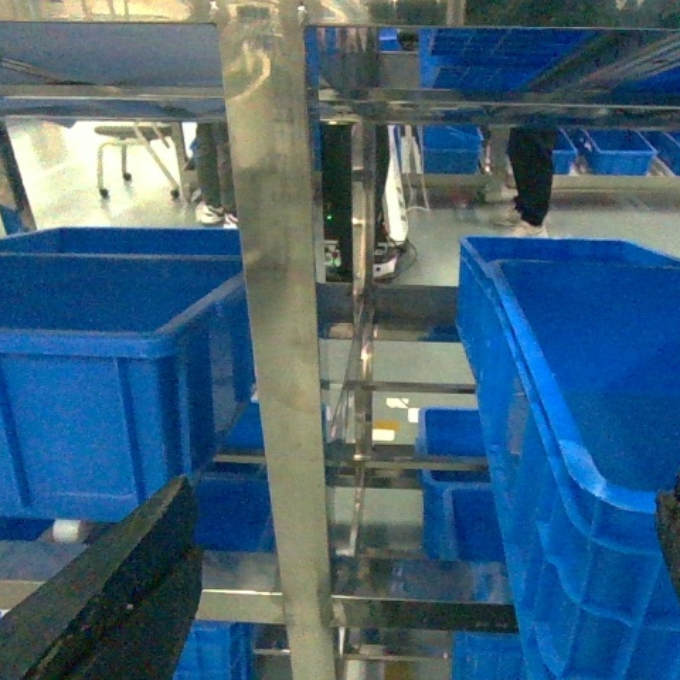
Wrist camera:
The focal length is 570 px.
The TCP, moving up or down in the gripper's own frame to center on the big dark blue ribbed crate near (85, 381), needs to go 6.9 inches down.
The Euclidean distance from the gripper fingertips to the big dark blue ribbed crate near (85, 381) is 16.5 inches.
